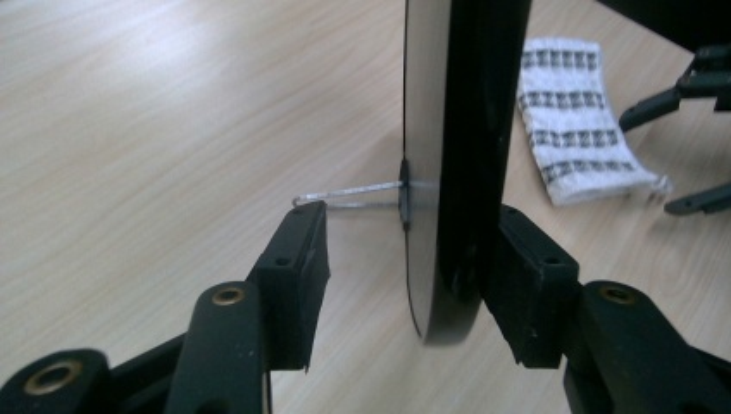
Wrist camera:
camera depth of the surface at [38, 35] ... 11.4 in
line length the surface at [540, 68] to the surface at [107, 75] ... 13.2 in
measured depth of the surface at [62, 309] ... 7.8 in
depth at the surface at [107, 75] ... 11.0 in
the surface at [33, 111] depth (from camera) ... 10.1 in
the surface at [43, 47] / the surface at [33, 111] distance ... 2.6 in
estimated depth of the surface at [521, 190] ... 10.8 in
viewer distance to the surface at [540, 68] ... 11.7 in
